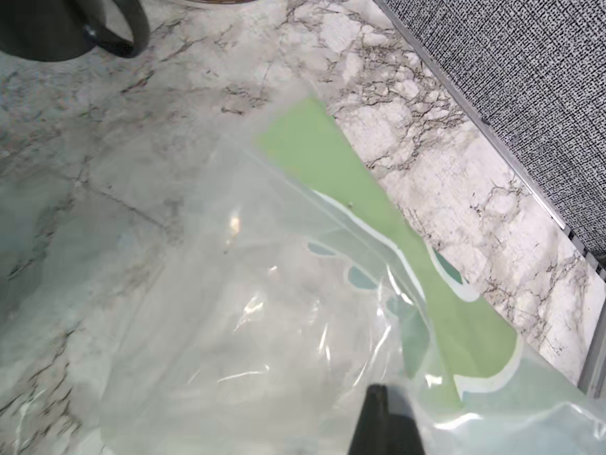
At what distance from the camera does pixel (290, 51) appear? Approx. 342 mm
Of the two, pixel (530, 167) and pixel (94, 143), which is closest to the camera? Pixel (94, 143)
Let me check the distance from pixel (530, 167) to pixel (601, 36). Approx. 182 mm
pixel (568, 167) further from lens than pixel (29, 254) Yep
How far off is pixel (229, 98) from whoever took this picture? Approx. 313 mm
distance from camera to pixel (601, 36)? Approx. 298 mm
